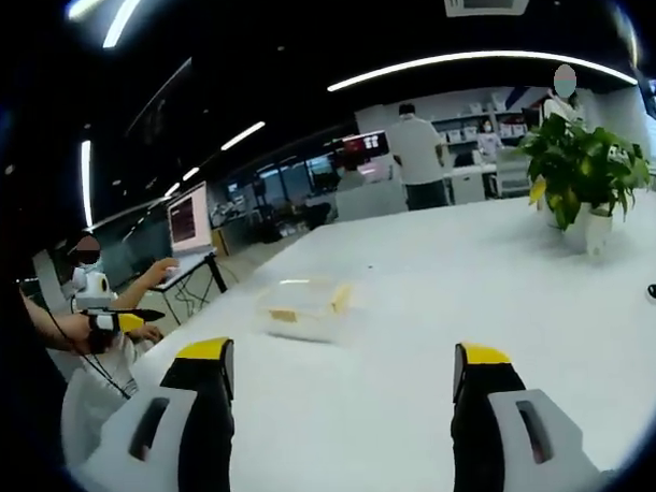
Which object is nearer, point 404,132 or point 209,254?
point 209,254

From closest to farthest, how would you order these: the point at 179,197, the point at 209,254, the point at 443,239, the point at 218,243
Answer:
the point at 443,239, the point at 209,254, the point at 179,197, the point at 218,243

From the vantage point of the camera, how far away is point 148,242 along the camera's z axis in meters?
4.00

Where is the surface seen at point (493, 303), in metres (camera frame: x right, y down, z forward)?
(0.284, 0.101, 0.312)

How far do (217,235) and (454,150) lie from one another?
18.552 feet

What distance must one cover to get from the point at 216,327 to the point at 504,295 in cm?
65.2

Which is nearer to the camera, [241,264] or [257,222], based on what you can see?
[241,264]

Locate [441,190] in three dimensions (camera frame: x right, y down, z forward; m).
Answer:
(1.224, -0.603, 2.212)

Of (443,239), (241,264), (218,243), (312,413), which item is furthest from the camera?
(218,243)

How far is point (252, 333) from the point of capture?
0.46m

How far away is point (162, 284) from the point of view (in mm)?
558

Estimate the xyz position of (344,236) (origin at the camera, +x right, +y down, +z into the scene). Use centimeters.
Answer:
(7.2, -4.0, 98.8)

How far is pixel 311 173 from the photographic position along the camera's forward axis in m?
5.11

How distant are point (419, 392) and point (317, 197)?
4.88 metres

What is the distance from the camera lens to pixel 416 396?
0.22m

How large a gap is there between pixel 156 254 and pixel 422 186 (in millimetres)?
5261

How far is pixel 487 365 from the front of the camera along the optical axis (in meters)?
0.07

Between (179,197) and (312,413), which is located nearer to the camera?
(312,413)

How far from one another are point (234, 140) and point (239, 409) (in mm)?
5544

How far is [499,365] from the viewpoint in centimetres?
6.6

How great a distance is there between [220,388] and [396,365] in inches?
10.77

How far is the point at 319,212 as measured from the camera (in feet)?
16.06

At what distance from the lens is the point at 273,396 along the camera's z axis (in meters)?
0.28
